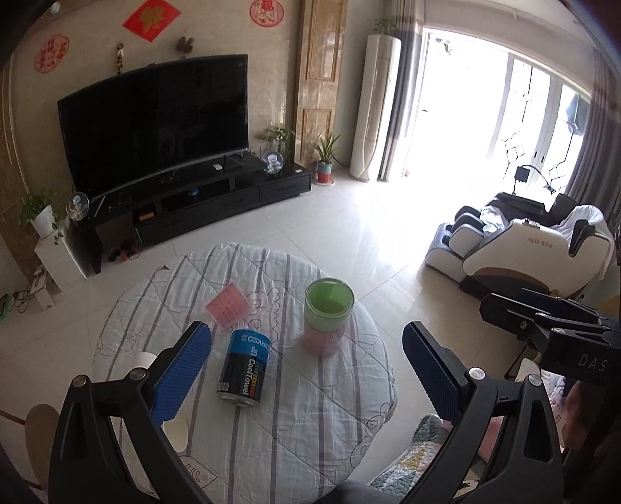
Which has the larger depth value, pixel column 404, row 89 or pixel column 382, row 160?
Pixel column 382, row 160 is further.
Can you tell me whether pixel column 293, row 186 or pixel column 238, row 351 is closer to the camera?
Pretty sure it's pixel column 238, row 351.
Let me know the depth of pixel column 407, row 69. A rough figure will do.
1.8 m from the camera.
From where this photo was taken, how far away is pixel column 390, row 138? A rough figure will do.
Roughly 2.4 m from the viewpoint.
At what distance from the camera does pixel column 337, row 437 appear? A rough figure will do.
0.3 m or so.
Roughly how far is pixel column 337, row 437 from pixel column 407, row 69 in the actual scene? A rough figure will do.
It comes to 2.9 m.
